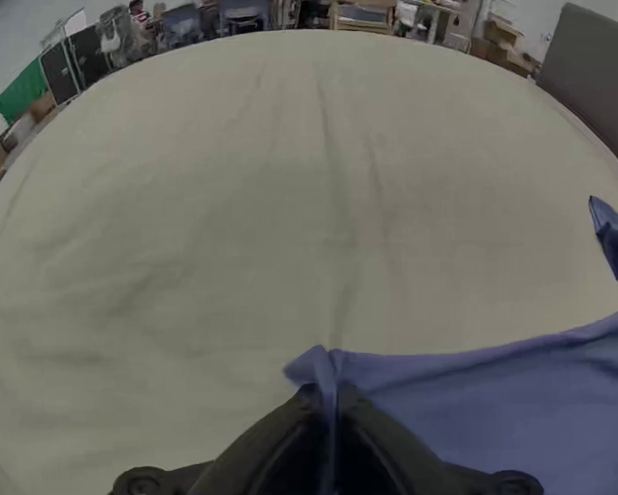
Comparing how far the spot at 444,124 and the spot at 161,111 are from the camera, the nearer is the spot at 444,124.
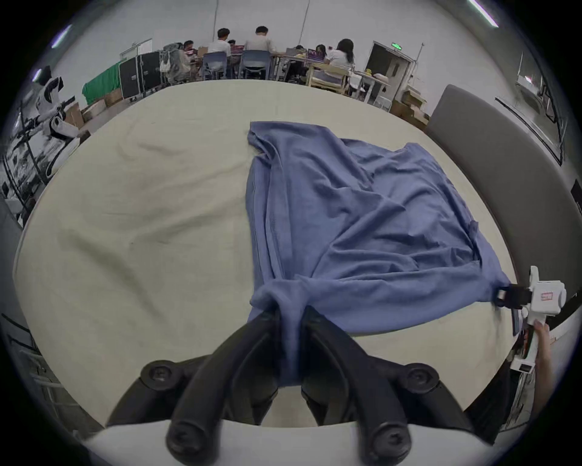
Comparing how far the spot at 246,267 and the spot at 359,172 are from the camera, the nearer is the spot at 246,267.
